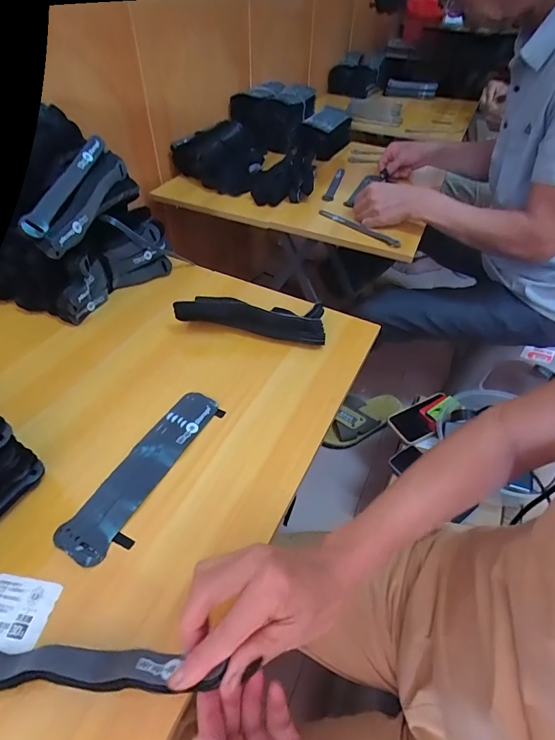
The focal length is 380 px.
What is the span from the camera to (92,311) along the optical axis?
1.844 ft

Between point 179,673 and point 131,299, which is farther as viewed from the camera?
point 131,299

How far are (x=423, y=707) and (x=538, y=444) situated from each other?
25.7 centimetres

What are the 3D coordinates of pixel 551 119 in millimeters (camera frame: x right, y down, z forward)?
(433, -395, 599)

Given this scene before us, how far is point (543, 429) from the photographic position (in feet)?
0.98

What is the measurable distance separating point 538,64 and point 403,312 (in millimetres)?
446

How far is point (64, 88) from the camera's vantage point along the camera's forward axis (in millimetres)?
678

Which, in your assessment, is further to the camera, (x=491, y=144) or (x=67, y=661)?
(x=491, y=144)

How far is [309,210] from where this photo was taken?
2.637 feet

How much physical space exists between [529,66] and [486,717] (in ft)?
2.87

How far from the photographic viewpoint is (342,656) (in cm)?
42.4

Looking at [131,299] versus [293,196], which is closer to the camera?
[131,299]

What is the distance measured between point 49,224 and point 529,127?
765 mm

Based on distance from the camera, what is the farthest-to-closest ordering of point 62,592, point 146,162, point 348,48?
point 348,48 → point 146,162 → point 62,592

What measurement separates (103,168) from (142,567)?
1.721 ft

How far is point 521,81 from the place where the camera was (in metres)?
0.65

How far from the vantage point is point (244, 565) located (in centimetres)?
25.4

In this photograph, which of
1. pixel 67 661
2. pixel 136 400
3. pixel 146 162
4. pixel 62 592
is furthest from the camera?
pixel 146 162

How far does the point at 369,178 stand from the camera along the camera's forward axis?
911 mm

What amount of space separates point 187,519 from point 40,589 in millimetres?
127

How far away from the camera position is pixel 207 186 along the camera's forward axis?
2.823 ft

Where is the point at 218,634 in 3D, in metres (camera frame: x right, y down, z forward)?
(-0.036, 0.164, 0.235)

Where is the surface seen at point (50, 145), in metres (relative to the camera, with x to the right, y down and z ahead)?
(-0.332, -0.328, 0.554)
